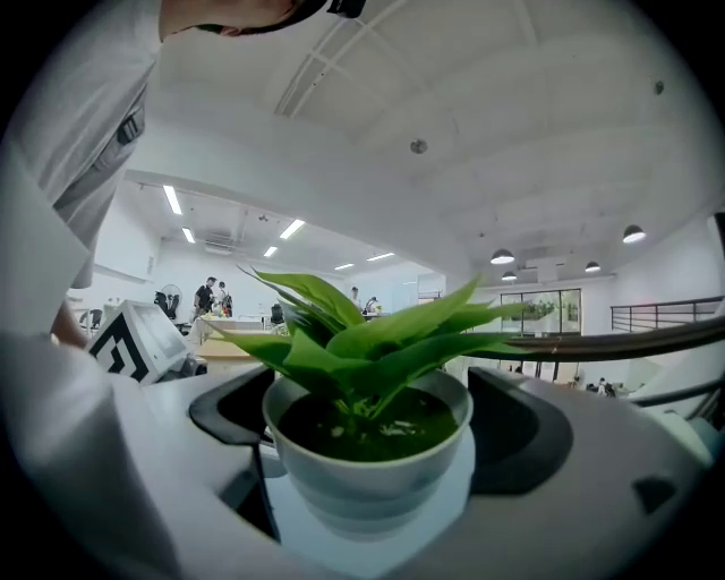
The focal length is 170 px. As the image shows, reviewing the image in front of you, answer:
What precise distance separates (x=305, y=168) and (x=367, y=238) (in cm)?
133.9

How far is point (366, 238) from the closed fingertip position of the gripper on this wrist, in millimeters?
2638

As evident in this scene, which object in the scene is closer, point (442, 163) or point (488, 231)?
point (442, 163)

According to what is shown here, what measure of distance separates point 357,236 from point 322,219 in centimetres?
61.9

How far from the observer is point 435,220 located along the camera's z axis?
13.239 feet

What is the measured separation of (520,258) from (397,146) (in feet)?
18.94

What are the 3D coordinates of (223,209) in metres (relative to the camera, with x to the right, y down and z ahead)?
(-3.932, -2.114, 3.629)

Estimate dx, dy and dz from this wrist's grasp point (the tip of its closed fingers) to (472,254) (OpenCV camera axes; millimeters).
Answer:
(3875, -1213, 5508)

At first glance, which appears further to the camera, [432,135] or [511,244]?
[511,244]

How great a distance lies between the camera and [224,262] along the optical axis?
17.888 ft

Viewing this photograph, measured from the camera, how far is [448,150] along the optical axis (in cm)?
226.8

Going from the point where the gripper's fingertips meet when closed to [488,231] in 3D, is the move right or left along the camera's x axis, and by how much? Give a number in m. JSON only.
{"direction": "right", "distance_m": 3.580}

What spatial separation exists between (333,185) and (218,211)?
13.548 feet

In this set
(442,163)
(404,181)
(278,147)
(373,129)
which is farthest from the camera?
(404,181)

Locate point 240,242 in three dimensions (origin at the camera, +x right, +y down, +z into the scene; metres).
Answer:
(-4.875, -1.661, 5.604)

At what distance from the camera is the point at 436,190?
327.5 cm

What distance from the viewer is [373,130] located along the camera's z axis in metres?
2.02

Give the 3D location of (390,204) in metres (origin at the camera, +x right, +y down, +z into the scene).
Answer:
(0.420, -1.483, 2.913)

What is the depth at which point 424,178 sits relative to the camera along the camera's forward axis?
9.795ft

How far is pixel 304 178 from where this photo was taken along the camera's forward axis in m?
1.81

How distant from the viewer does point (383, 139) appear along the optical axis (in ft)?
7.13

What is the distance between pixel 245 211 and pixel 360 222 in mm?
3646

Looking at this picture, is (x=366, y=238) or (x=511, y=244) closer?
(x=366, y=238)

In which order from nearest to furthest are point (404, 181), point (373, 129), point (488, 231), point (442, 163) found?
point (373, 129) < point (442, 163) < point (404, 181) < point (488, 231)

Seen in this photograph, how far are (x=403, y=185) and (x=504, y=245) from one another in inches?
166.44

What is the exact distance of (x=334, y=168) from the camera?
209.1cm
